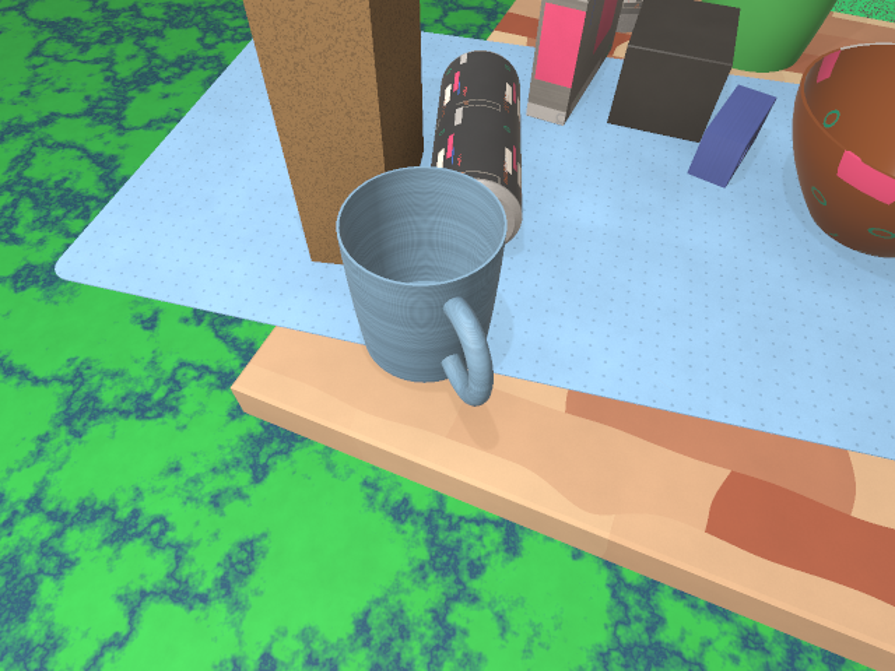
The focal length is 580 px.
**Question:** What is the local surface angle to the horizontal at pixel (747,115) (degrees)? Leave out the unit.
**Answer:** 0

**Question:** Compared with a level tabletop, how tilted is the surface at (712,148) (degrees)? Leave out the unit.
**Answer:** 90

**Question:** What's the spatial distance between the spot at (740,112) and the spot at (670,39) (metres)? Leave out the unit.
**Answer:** 0.065

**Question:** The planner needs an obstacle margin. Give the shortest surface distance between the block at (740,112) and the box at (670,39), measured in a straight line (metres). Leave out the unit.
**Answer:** 0.005

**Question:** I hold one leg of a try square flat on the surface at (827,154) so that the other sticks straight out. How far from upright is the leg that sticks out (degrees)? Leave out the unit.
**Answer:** 77

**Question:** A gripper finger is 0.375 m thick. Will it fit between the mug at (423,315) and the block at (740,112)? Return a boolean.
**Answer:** False

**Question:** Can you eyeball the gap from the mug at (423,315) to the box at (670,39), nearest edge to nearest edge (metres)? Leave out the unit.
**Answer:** 0.187

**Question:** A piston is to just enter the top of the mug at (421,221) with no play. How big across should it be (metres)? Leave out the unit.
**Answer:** 0.069

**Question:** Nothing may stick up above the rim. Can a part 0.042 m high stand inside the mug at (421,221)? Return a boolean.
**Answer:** True

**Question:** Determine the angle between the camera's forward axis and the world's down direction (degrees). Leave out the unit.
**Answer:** 36

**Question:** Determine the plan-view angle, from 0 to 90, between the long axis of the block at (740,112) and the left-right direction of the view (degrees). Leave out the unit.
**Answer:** 55

